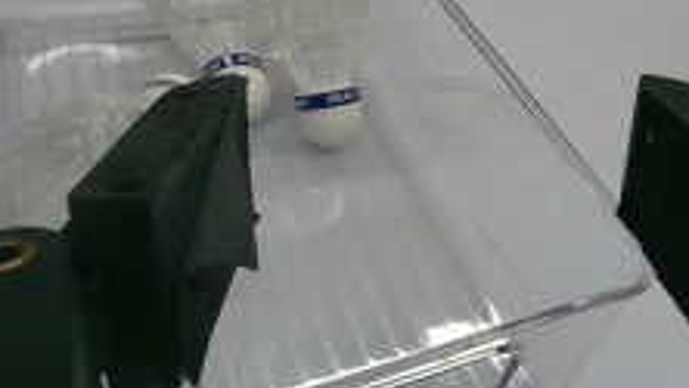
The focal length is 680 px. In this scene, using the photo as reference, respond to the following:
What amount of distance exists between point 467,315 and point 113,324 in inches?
6.64

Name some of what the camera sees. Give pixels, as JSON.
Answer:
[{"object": "clear plastic box", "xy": [557, 246]}]

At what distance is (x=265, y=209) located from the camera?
257 mm

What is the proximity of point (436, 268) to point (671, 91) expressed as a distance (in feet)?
0.511

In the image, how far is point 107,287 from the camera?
80 mm

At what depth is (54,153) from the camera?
0.227 m

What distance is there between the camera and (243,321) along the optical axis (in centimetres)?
22.4

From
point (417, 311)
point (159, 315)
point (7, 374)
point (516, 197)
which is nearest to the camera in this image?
point (7, 374)

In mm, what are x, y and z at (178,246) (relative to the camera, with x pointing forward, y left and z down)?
(84, 20, 6)

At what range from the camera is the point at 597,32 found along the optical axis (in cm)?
37.1

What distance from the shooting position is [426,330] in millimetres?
228

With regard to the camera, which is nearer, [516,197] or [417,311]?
[516,197]

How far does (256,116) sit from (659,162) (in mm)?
195

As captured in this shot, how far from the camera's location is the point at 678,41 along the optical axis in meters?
0.373

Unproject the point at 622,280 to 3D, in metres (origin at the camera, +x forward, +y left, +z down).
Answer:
(0.166, -0.071, 0.022)

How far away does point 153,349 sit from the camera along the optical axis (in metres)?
0.083

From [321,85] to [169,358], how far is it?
0.187 meters

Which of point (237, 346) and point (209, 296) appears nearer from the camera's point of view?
point (209, 296)
